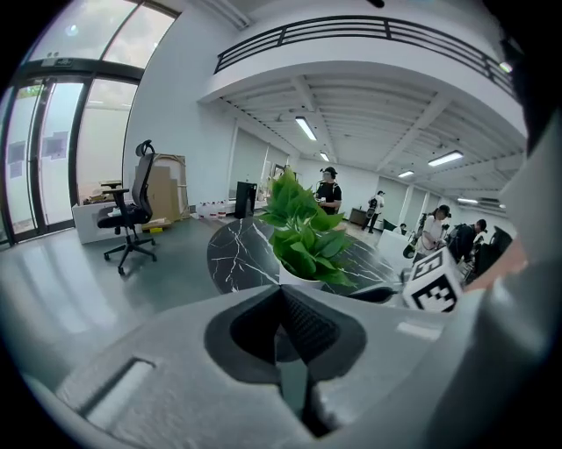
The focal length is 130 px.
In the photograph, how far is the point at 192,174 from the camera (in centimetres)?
235.5

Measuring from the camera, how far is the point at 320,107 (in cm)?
205.2

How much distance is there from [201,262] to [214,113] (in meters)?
3.027

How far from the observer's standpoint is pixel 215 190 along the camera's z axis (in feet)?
9.843

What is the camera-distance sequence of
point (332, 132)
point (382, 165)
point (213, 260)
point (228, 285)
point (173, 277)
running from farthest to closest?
1. point (382, 165)
2. point (332, 132)
3. point (173, 277)
4. point (213, 260)
5. point (228, 285)

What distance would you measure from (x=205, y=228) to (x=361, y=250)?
231.7 cm

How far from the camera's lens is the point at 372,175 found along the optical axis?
4.899 meters

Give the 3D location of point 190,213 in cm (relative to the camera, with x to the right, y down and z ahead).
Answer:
(-192.1, -19.0, 247.6)

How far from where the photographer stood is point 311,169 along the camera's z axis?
575.4 centimetres

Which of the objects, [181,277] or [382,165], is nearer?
[181,277]

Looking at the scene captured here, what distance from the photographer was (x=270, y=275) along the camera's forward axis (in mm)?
346

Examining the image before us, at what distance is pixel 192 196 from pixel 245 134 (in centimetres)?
227.4

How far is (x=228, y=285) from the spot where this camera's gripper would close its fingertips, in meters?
0.238

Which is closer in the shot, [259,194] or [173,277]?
[173,277]

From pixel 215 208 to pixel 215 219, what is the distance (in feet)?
0.952

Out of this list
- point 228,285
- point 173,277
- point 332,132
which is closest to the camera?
point 228,285

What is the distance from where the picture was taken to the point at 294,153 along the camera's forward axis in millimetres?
5644

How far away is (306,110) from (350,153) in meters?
2.851

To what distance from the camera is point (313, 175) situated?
18.961ft

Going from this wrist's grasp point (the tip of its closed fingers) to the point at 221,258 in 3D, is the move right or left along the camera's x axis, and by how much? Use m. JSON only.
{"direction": "left", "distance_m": 0.187}

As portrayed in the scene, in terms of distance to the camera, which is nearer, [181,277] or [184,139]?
[181,277]

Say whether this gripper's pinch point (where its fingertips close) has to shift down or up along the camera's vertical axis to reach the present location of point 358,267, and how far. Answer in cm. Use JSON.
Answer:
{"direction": "down", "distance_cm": 11.9}

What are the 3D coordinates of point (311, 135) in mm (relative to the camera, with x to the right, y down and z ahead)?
(738, -2146, 2875)

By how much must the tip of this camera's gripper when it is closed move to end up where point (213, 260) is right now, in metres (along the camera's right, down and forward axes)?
(-0.203, 0.058, 0.242)

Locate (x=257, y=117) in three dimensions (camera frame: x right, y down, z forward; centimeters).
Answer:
(-65.2, -291.2, 309.1)

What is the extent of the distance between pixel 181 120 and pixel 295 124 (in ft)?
9.125

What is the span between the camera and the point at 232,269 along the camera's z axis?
0.338m
